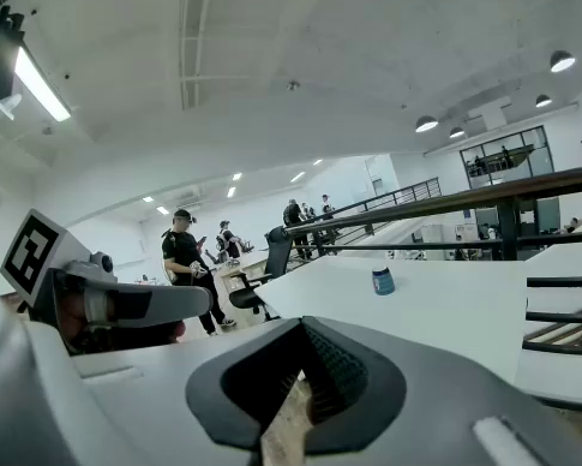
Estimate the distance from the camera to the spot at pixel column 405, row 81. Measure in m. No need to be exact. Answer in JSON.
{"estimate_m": 2.6}
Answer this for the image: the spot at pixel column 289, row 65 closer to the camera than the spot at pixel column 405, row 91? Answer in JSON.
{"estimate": true}
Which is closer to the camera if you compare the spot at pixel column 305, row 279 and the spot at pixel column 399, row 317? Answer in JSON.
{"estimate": "spot at pixel column 399, row 317"}
